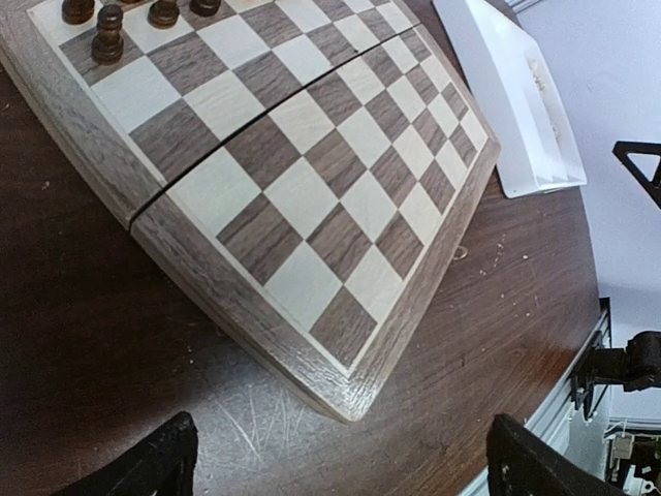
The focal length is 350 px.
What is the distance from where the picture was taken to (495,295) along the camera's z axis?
11.92 inches

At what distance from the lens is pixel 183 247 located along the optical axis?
128mm

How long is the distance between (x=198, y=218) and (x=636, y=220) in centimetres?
77.2

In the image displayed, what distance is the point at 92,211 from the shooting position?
0.417ft

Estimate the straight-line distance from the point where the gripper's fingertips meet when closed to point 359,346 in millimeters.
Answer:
80

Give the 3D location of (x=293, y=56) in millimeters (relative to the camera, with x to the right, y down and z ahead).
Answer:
(-26, -113, 172)

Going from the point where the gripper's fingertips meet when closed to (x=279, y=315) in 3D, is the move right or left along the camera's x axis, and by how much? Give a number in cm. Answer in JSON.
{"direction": "left", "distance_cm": 2.8}

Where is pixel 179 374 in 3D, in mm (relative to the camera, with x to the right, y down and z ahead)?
(-74, 53, 141)

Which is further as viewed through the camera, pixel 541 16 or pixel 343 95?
pixel 541 16

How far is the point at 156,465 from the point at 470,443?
270 mm

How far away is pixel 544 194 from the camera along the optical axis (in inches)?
16.84

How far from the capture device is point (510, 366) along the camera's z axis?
30.9 cm

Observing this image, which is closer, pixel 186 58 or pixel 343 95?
pixel 186 58

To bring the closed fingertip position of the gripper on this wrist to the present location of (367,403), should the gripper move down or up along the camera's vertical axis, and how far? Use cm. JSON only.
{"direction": "down", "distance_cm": 2.2}

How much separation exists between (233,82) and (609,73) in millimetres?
771

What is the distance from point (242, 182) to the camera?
5.74 inches

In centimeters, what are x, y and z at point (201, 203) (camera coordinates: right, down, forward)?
(-5.7, -2.3, 13.4)

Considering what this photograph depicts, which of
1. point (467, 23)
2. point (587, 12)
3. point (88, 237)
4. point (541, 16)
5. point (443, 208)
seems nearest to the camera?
point (88, 237)

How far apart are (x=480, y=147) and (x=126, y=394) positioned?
0.31 metres

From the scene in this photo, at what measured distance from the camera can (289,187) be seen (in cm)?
16.0

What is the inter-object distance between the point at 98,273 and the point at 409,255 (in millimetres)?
165

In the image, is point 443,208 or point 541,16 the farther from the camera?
point 541,16

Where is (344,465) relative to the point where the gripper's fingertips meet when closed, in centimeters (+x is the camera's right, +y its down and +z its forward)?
(0.1, 7.1, 9.2)

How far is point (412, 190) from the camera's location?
21.3 centimetres

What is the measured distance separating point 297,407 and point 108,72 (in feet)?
0.62

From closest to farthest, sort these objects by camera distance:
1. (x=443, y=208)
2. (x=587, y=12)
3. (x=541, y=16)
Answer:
(x=443, y=208), (x=587, y=12), (x=541, y=16)

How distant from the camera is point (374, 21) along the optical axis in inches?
8.67
